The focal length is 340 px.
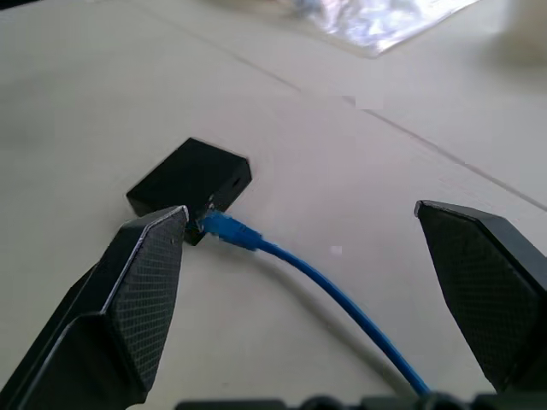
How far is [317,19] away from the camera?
1.235ft

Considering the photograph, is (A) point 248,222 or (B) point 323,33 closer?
(A) point 248,222

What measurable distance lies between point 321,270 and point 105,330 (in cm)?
12.3

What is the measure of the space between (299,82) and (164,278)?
0.838ft

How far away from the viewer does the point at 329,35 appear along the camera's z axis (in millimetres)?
351

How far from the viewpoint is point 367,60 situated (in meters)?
0.313

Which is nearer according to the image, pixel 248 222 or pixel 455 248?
pixel 455 248

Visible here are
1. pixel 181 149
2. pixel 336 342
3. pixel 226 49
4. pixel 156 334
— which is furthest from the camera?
pixel 226 49

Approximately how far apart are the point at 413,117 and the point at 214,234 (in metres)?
0.171

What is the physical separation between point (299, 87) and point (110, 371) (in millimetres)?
270

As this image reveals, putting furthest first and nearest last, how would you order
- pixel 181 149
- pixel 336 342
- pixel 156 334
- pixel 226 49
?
pixel 226 49, pixel 181 149, pixel 336 342, pixel 156 334

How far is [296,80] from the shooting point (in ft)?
0.978

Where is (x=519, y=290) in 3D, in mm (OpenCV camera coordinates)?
(46, 16, 61)

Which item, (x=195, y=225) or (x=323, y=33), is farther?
(x=323, y=33)

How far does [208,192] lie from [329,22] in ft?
0.923

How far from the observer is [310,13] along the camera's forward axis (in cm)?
38.8

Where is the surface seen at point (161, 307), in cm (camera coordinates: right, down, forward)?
(-2.5, 2.4, 7.7)

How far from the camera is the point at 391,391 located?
129 millimetres

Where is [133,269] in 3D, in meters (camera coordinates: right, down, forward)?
(-0.027, 0.013, 0.066)

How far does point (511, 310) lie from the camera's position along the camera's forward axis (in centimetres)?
6.3

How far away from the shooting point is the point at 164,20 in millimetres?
420

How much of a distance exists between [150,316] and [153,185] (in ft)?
0.453

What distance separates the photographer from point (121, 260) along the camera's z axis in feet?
0.218
